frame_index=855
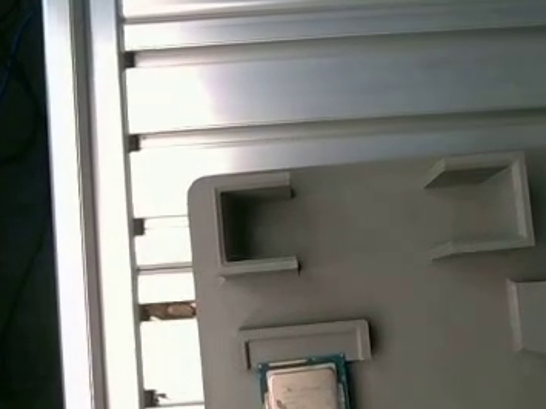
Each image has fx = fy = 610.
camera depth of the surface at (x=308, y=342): 26 centimetres.
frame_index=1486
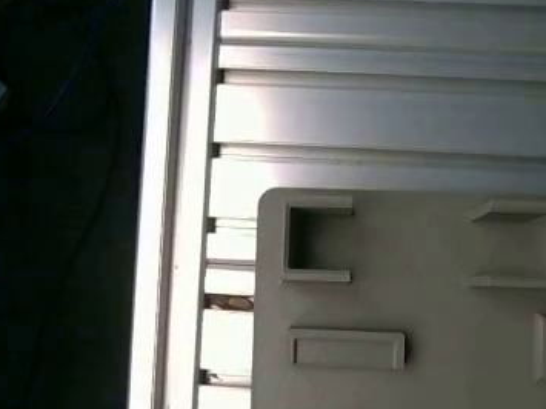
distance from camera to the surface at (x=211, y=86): 33 centimetres.
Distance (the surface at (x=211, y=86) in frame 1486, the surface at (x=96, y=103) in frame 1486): 96 centimetres.
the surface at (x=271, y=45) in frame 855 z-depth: 30 centimetres.
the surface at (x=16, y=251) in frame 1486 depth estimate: 120 centimetres.
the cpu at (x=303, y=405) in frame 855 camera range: 25 centimetres.
